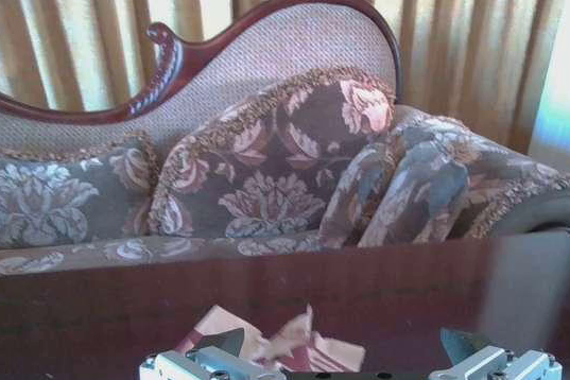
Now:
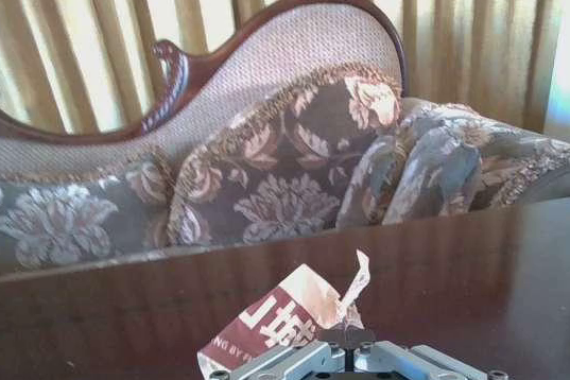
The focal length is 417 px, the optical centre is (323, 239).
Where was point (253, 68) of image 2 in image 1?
[248, 61]
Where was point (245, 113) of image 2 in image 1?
[237, 106]
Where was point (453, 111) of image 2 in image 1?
[444, 124]
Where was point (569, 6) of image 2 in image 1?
[563, 31]
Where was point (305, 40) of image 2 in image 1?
[303, 38]
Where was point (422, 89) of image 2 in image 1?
[415, 96]
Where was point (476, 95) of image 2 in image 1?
[466, 106]
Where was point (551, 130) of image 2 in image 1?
[536, 149]
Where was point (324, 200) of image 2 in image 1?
[309, 201]
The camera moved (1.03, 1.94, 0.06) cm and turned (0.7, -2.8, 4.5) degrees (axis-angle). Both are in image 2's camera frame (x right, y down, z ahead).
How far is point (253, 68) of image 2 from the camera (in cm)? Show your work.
Match in image 1: (248, 61)
Lens distortion: small
Corrected for the turn = (248, 61) rotated by (-0.7, 2.8, -4.5) degrees = (256, 74)
Parallax in y = 74 - 68 = 6 px, too small to triangulate
Depth: about 134.3 cm
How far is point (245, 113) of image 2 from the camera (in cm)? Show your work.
Match in image 1: (237, 106)
Lens distortion: small
Corrected for the turn = (237, 106) rotated by (-0.7, 2.8, -4.5) degrees = (249, 119)
Parallax in y = 119 - 113 = 6 px, too small to triangulate
Depth: about 123.6 cm
